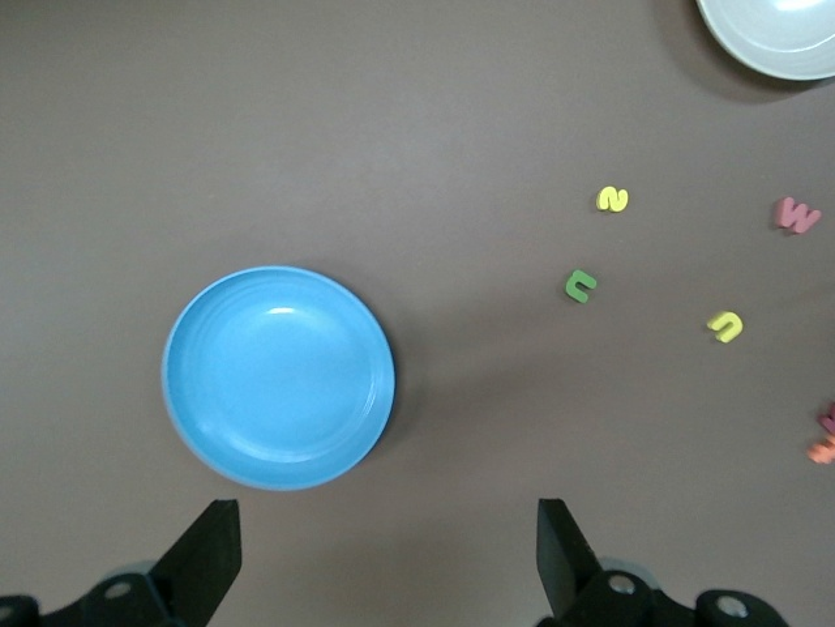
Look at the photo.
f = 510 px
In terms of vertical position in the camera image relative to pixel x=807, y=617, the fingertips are further up.
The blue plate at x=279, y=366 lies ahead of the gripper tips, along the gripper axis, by 28 centimeters.
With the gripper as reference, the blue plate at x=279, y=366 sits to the left.
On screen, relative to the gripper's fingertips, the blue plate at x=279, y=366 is higher.
